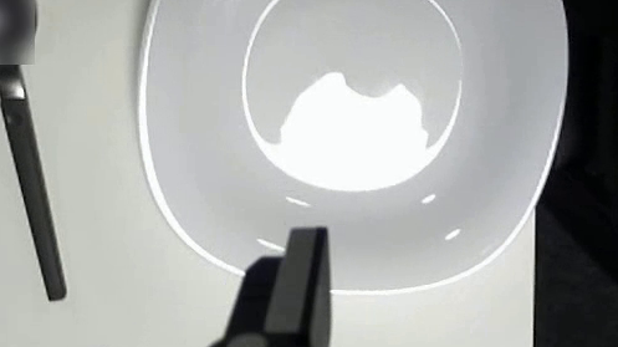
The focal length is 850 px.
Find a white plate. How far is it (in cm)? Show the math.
Position in the image: (352, 51)
Endpoints: (143, 45), (559, 123)
Span in pixels = √((559 - 143)² + (123 - 45)²) = 423 px
True span ≈ 21.4 cm
Depth = focal length × true span / span in pixels = 850 × 21.4 / 423 = 43.0 cm
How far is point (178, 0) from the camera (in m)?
0.415
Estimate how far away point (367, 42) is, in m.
0.454
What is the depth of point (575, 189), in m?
0.872
